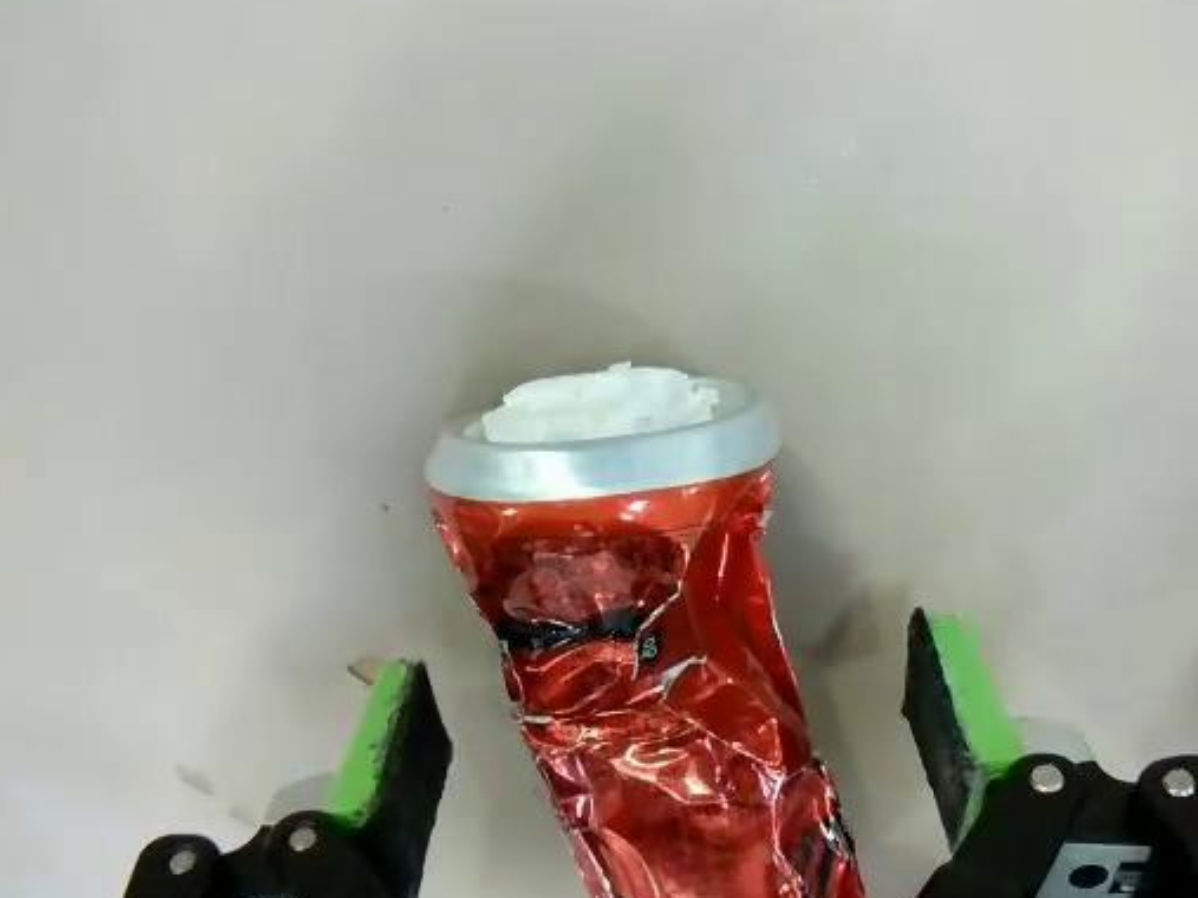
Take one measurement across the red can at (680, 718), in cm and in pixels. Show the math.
Real span ~ 4.2 cm
Endpoints: (531, 753), (798, 691)
Span in the image = sqrt((798 - 531)**2 + (753 - 691)**2) = 274 px
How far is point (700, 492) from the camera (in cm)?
11.0
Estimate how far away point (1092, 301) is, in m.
0.140
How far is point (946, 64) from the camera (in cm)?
12.9
